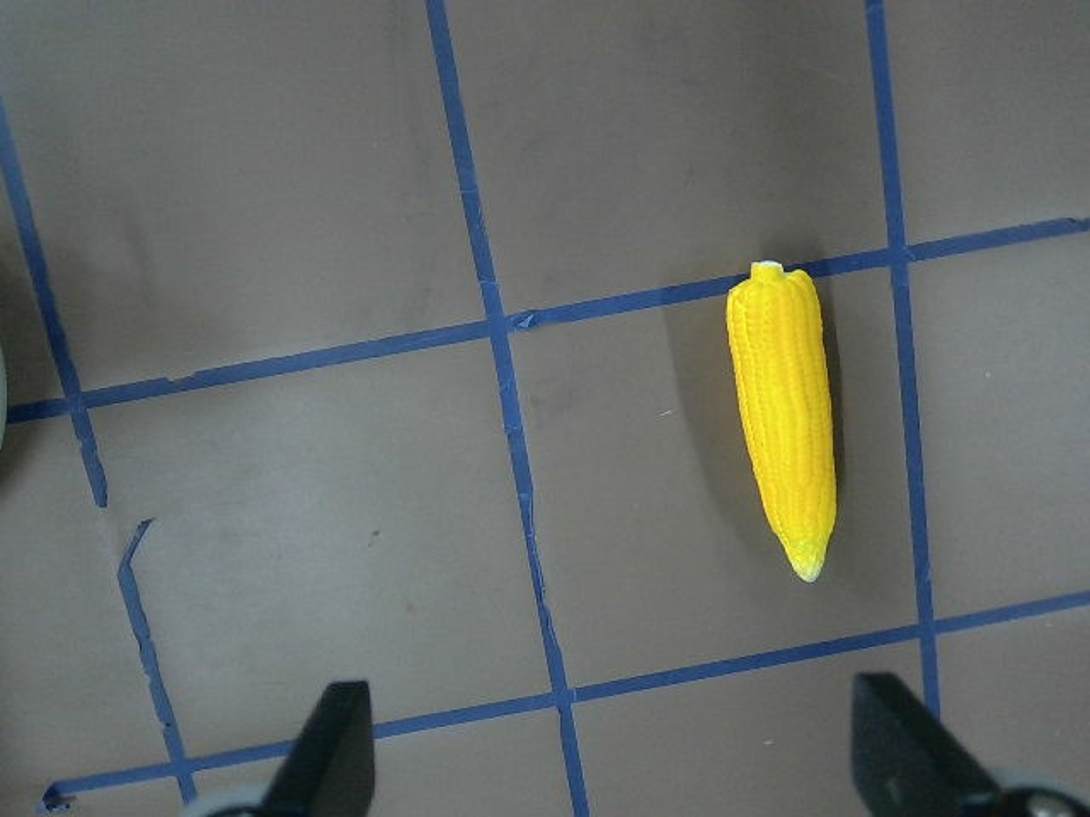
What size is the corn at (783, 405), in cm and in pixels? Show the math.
Physical size ≈ 18.8 cm
Edges: (766, 260), (803, 577)
Size in pixels = √((803 - 766)² + (577 - 260)²) = 319 px
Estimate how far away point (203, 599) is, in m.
0.485
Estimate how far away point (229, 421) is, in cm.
46.4
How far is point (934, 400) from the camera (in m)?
0.484
